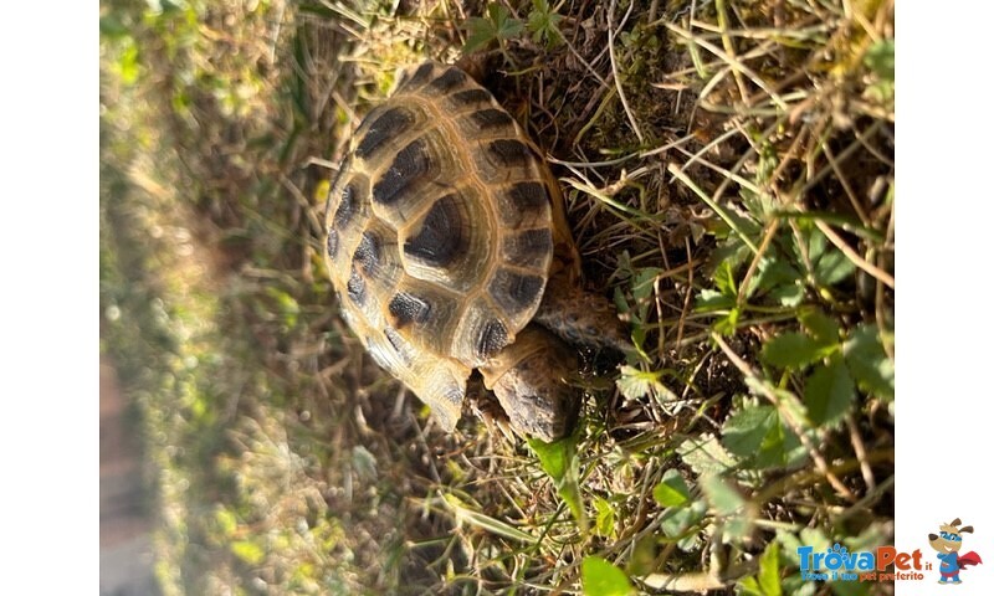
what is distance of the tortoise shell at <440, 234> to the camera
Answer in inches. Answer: 11 in.
